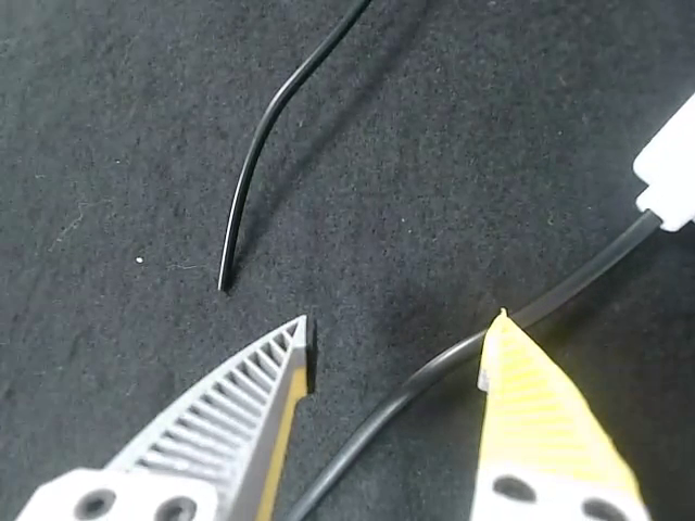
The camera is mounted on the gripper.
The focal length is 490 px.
Question: Please determine how far apart pixel (604, 318) and pixel (579, 114) are. Give it in inches.
Answer: 2

Question: Find the depth of pixel (579, 114). Give it in inches.
Answer: 6

Question: In three-dimensional space, how far apart are pixel (299, 254) and pixel (512, 50) (inches)?
Answer: 4

Question: At what distance from the camera does pixel (89, 314) appear (inches)?
Answer: 7

Question: Tell me which of pixel (604, 318) and pixel (299, 254) sits nearer to the lens.
Answer: pixel (604, 318)

